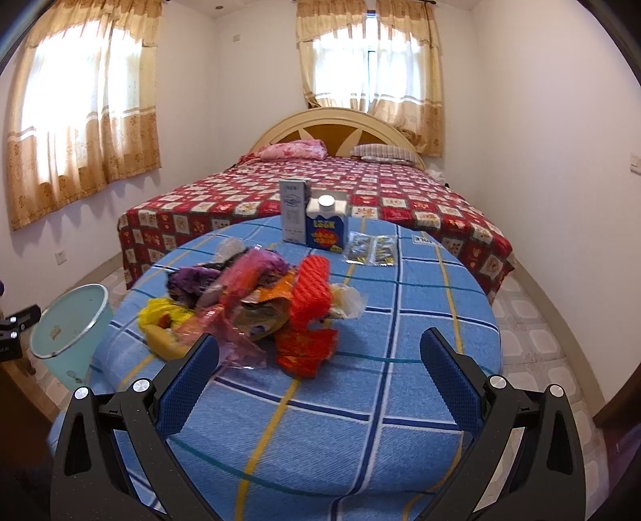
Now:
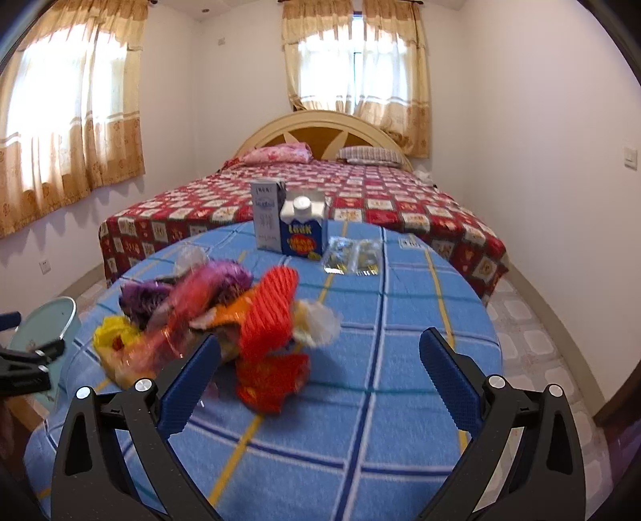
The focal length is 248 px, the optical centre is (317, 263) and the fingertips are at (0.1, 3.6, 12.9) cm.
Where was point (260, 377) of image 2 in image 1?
[299, 347]
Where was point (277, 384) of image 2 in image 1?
[313, 353]
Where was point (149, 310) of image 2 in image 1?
[198, 291]
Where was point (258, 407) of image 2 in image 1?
[296, 372]
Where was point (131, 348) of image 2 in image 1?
[183, 324]
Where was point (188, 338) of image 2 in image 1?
[236, 314]
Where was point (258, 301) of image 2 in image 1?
[300, 282]
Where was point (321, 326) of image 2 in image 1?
[353, 303]
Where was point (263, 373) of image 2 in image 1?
[302, 344]
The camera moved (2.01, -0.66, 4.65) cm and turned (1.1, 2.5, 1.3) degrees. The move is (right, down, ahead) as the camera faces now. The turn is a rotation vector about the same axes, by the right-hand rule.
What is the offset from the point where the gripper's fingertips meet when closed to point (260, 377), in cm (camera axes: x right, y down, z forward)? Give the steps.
In image 1: (299, 347)
Lens distortion: too large to triangulate
Depth ≈ 17.8 cm
Right of the camera ≈ -4.5 cm
Down from the camera ≈ 9.0 cm
From the fingertips = (right, down, depth) − fingertips = (-4.5, 9.0, 17.8) − (0.1, 3.6, 12.9) = (-4.6, 5.4, 4.9) cm
Between the fingers? no
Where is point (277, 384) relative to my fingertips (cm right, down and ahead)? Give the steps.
In image 1: (313, 353)
Lens distortion: too large to triangulate
Depth ≈ 17.2 cm
Right of the camera ≈ -3.1 cm
Down from the camera ≈ 9.3 cm
From the fingertips = (right, down, depth) − fingertips = (-3.1, 9.3, 17.2) − (0.1, 3.6, 12.9) = (-3.2, 5.7, 4.3) cm
Between the fingers? no
